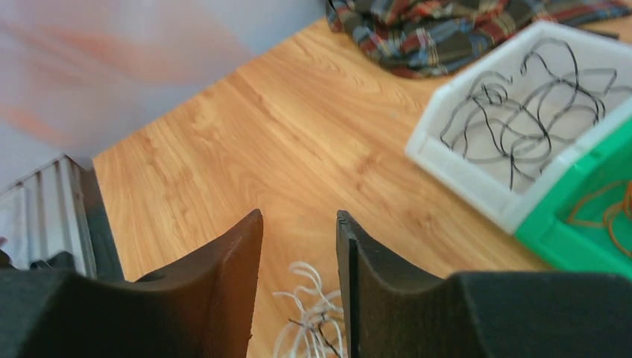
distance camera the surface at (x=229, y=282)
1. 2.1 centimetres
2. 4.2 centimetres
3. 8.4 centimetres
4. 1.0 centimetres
3.
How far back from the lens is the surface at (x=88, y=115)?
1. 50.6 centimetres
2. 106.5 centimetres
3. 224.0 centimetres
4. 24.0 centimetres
1.
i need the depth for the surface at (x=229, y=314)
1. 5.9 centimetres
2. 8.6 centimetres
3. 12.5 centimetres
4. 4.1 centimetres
2.
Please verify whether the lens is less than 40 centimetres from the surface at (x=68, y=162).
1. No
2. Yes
1.
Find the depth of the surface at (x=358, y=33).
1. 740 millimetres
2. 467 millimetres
2.
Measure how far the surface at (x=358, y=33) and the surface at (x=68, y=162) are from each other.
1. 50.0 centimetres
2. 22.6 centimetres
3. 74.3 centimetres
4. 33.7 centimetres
1.
